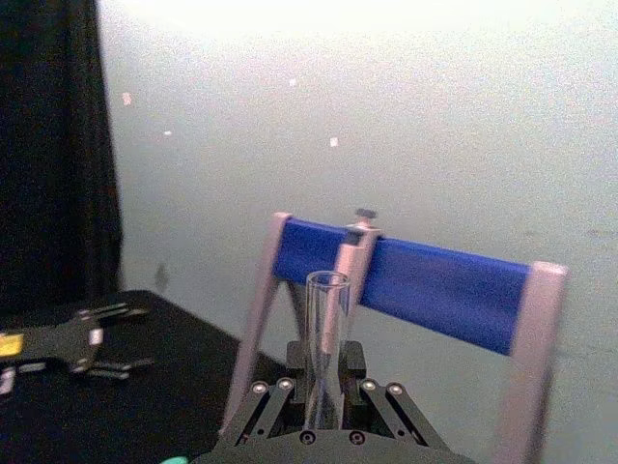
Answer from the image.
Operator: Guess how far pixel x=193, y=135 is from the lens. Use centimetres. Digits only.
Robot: 73.7
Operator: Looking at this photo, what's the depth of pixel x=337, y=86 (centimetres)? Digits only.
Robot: 50.1
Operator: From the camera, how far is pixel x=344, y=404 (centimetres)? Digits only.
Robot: 14.0
